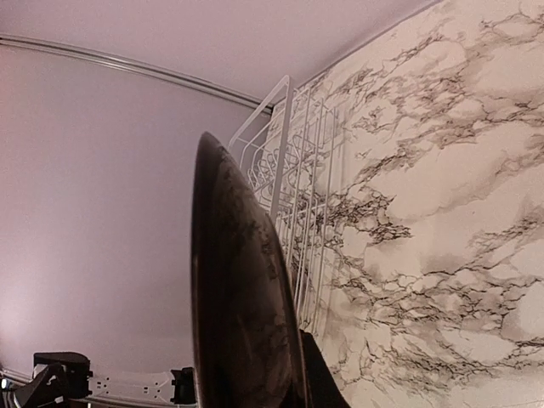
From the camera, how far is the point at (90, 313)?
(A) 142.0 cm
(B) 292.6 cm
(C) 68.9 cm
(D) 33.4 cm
(C)
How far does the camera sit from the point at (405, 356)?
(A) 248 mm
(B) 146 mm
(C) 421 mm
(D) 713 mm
(A)
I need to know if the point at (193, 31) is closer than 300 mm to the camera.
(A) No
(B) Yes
(A)
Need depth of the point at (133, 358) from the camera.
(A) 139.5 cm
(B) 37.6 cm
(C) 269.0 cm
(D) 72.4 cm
(D)
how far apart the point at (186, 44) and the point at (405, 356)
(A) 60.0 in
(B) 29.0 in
(B)
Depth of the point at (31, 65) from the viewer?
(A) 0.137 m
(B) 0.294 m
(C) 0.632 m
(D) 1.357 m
(C)
